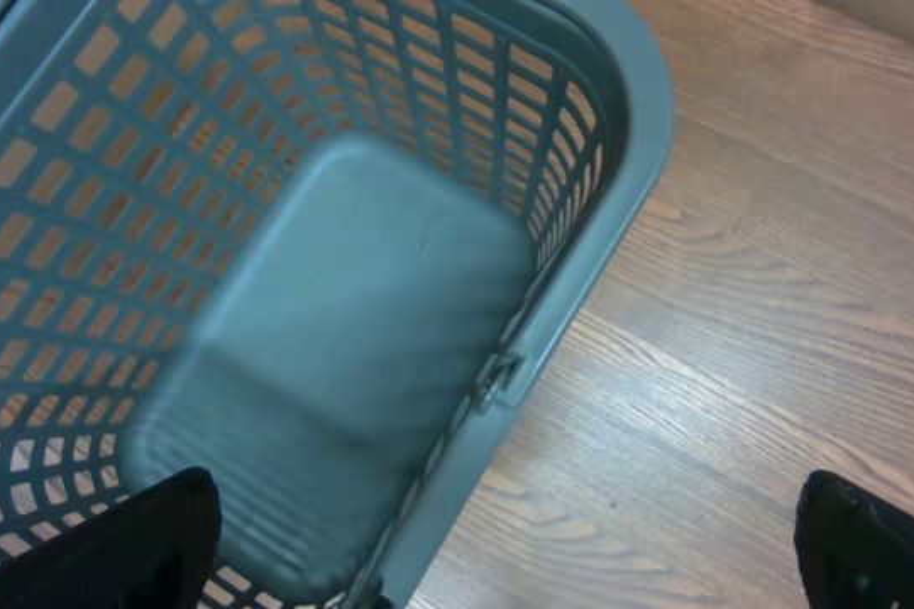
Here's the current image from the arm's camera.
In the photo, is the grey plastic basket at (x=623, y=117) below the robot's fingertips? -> no
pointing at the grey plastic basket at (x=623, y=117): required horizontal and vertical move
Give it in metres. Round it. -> right by 0.05 metres, then up by 0.04 metres
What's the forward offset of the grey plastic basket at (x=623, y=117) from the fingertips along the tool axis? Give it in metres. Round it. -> 0.16 metres
